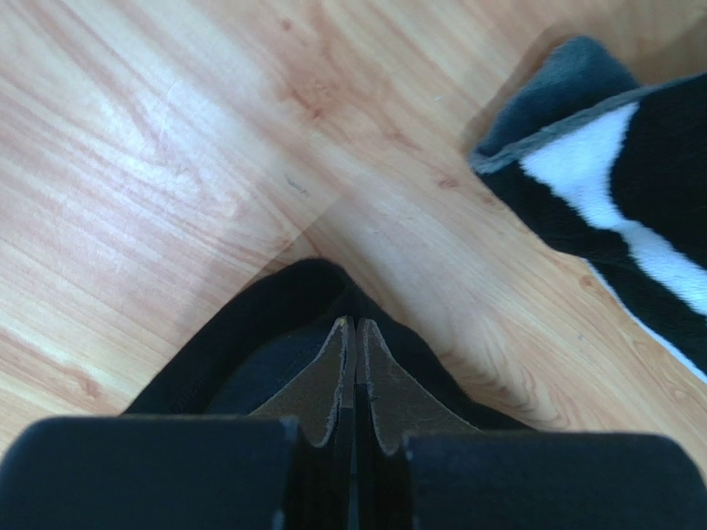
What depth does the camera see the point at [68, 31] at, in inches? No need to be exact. Depth: 7 inches.
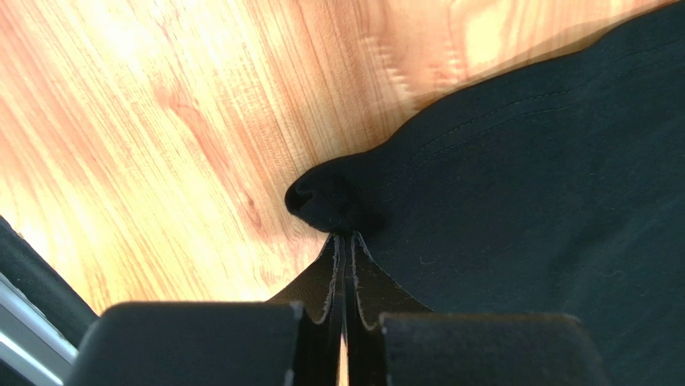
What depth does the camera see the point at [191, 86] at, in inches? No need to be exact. Depth: 5 inches.
